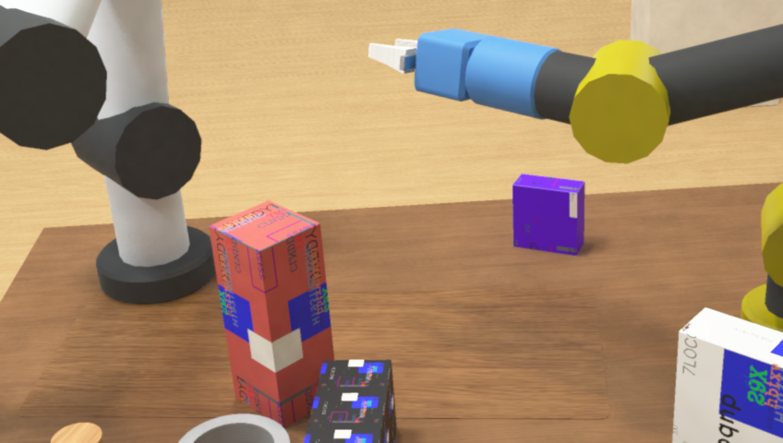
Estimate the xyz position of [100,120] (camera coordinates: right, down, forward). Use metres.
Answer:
(-0.312, -0.108, 1.205)

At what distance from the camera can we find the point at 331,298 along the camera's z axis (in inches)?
49.21

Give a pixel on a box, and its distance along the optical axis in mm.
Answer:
[548,214], 1291 mm

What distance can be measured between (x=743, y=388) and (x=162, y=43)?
0.702 m

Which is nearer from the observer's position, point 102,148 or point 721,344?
point 721,344

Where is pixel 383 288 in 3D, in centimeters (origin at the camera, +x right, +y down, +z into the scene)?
(-0.9, 7.5, 126.4)

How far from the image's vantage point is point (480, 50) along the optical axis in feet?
3.315

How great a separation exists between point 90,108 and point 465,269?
511 millimetres

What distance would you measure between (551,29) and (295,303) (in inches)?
135.10

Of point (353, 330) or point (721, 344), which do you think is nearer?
point (721, 344)

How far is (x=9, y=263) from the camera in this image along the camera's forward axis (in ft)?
9.358

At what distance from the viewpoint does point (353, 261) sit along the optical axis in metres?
1.324

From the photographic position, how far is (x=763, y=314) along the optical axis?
110.2 centimetres

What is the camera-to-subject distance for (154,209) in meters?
1.242

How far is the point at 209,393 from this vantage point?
1102mm

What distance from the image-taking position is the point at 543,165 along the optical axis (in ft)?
10.409

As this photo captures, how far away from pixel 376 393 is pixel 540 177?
442 millimetres

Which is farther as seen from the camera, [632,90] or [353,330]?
[353,330]
